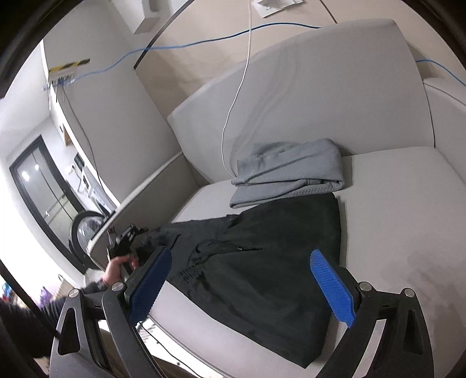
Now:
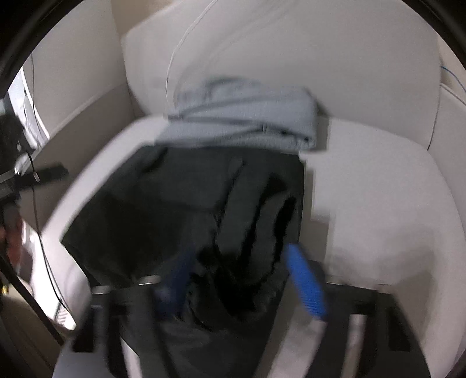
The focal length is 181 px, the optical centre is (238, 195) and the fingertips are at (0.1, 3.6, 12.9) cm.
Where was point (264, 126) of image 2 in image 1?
[308, 180]
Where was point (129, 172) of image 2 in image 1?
[215, 230]
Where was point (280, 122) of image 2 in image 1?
[317, 174]
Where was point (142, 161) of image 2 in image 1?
[227, 221]
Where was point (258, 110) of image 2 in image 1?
[301, 168]
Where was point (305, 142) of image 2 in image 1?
[337, 183]
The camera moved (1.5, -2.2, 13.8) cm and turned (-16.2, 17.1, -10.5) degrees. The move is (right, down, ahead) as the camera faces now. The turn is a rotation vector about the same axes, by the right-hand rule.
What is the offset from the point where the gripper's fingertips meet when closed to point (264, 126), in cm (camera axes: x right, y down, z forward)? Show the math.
Match in image 1: (308, 180)
Lens distortion: too large to triangulate
Depth: about 28.8 cm
Right of the camera: about 4.4 cm
Down from the camera: about -11.8 cm
Offset = (right, down, depth) - fingertips = (4.4, -11.8, 28.8) - (0.1, 3.6, 12.9) = (4.3, -15.4, 15.9) cm
Is that point where the fingertips would close? no
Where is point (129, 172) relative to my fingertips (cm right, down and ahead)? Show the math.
Match in image 1: (215, 230)
Lens distortion: too large to triangulate
Depth: about 23.2 cm
Right of the camera: about -16.2 cm
Down from the camera: about -3.5 cm
Offset = (right, down, depth) - fingertips = (-16.2, -3.5, 23.2) - (0.1, 3.6, 12.9) = (-16.3, -7.1, 10.3) cm
Is that point where the fingertips would close? no
